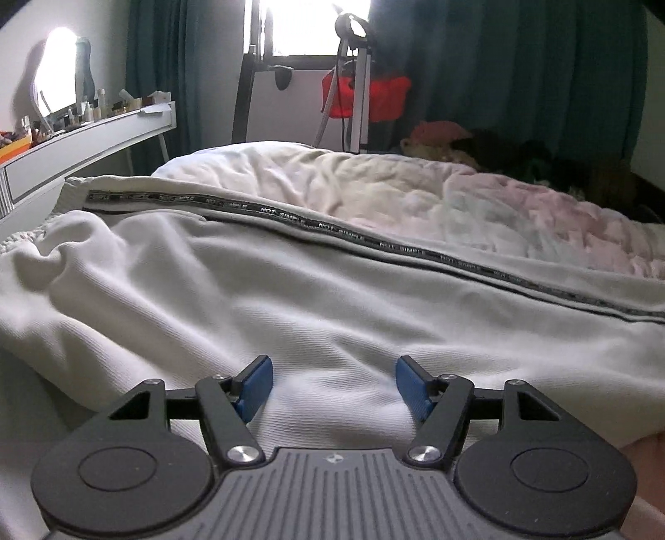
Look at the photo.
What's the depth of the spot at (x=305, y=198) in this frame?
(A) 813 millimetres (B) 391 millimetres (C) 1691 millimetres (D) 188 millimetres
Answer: B
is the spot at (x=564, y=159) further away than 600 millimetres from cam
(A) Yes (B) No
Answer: A
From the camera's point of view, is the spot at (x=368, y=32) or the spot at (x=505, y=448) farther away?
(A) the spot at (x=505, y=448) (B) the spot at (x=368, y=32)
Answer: B
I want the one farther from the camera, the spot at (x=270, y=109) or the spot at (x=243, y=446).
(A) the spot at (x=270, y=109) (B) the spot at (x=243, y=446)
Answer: A
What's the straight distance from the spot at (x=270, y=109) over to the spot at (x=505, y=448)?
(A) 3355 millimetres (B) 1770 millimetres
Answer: B
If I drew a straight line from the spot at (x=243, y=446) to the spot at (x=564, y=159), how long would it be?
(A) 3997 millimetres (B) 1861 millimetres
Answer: B
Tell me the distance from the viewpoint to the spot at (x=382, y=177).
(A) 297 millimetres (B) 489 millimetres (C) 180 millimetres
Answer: B
